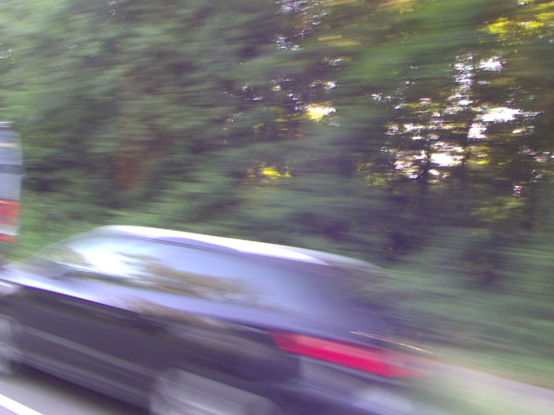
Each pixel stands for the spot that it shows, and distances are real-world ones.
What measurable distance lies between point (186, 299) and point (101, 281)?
0.94 metres

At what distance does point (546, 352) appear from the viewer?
8311 mm

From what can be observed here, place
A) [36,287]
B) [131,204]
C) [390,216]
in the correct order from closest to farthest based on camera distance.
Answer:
1. [36,287]
2. [390,216]
3. [131,204]

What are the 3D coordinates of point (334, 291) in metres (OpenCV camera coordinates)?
(0.38, 0.53, 3.47)

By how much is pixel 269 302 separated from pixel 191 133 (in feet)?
44.1

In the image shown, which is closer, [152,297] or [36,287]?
[152,297]

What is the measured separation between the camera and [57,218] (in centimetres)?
1732

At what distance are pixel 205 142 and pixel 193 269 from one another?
40.4ft

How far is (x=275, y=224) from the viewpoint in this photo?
12.5m

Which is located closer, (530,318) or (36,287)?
(36,287)

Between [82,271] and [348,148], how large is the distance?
9.99 meters

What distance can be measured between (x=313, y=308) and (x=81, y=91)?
13.5 meters

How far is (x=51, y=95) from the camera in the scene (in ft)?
50.1

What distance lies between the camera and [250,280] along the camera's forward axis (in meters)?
3.61

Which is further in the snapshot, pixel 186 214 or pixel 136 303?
pixel 186 214

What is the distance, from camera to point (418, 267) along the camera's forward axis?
10.6 m

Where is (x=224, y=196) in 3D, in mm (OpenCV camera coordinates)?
(-1359, -267, 14337)

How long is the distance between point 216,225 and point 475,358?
759 cm

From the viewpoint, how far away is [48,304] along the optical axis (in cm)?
446

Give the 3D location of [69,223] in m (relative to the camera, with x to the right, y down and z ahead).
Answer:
(-6.15, 0.49, 16.68)

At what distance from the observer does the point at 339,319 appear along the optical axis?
3.28 meters

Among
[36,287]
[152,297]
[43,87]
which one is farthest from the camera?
[43,87]

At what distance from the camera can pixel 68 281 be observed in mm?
4528
